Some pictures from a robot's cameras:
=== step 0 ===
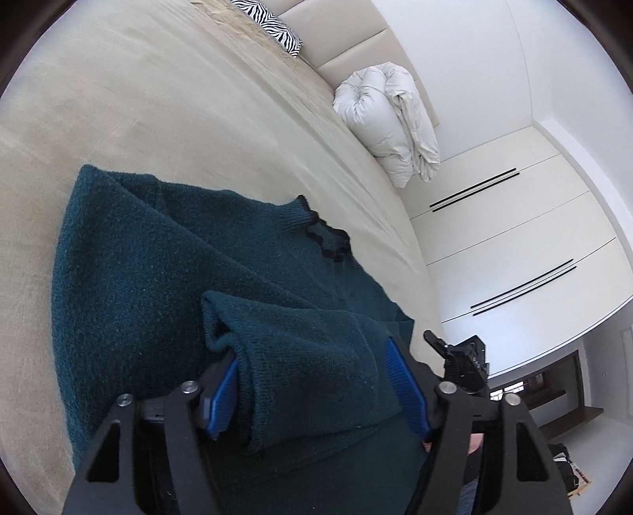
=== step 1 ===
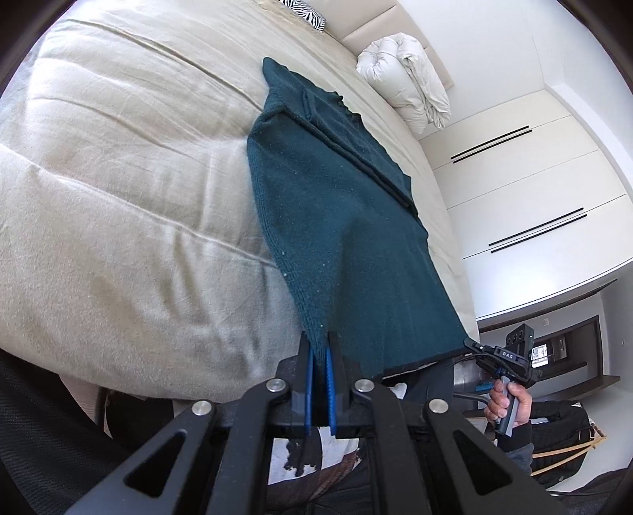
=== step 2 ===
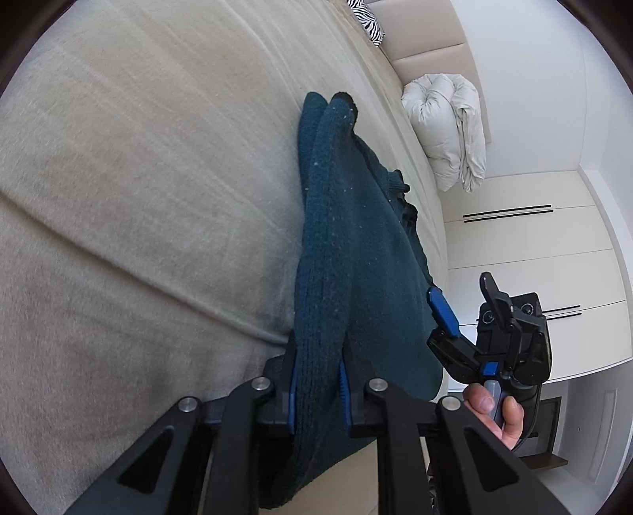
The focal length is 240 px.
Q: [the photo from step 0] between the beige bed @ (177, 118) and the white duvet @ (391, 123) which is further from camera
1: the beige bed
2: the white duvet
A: 2: the white duvet
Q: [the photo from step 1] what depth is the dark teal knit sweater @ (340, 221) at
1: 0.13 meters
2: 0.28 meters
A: 2: 0.28 meters
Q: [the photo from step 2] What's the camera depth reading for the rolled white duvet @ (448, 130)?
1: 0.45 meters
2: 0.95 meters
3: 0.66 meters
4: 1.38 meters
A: 2: 0.95 meters
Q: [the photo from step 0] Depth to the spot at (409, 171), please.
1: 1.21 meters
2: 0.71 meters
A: 1: 1.21 meters
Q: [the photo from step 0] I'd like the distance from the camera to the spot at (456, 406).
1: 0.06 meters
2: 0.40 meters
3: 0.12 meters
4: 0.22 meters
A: 1: 0.06 meters
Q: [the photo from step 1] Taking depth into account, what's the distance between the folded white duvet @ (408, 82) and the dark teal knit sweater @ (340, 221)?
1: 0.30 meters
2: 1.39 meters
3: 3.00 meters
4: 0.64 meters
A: 2: 1.39 meters
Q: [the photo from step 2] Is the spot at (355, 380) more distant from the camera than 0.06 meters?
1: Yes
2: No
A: 1: Yes
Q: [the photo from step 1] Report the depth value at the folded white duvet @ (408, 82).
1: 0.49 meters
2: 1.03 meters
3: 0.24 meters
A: 2: 1.03 meters
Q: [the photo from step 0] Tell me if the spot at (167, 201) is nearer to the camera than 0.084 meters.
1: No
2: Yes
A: 1: No
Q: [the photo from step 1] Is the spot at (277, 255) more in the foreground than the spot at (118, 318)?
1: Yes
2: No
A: 2: No
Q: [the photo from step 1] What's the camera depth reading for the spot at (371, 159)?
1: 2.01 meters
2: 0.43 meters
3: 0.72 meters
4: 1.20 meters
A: 2: 0.43 meters
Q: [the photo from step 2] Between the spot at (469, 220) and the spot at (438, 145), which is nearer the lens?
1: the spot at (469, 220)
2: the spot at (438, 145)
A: 2: the spot at (438, 145)
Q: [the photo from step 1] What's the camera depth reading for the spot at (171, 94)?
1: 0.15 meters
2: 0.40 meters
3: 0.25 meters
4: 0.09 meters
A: 1: 0.15 meters
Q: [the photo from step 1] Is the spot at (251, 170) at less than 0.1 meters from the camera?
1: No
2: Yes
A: 1: No
